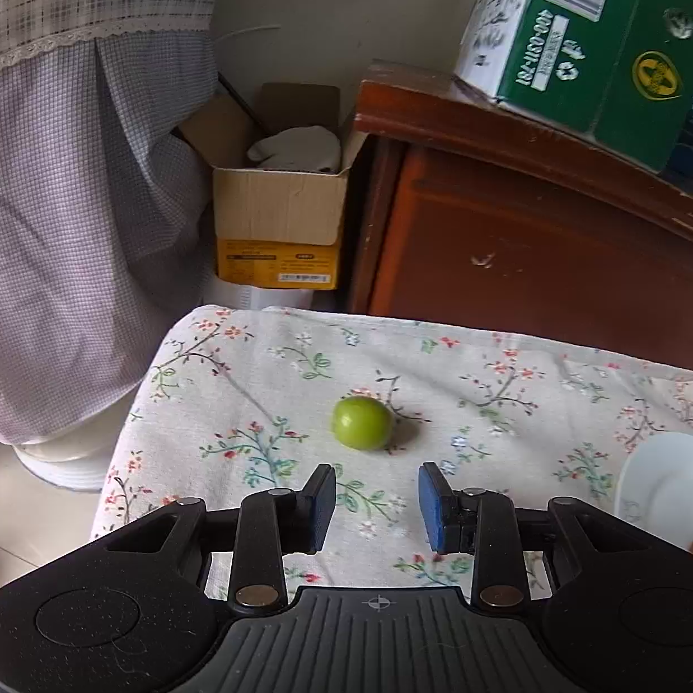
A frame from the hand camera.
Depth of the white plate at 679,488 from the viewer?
24.0 centimetres
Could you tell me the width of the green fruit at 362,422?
3.2 centimetres
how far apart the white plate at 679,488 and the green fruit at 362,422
23.7 centimetres
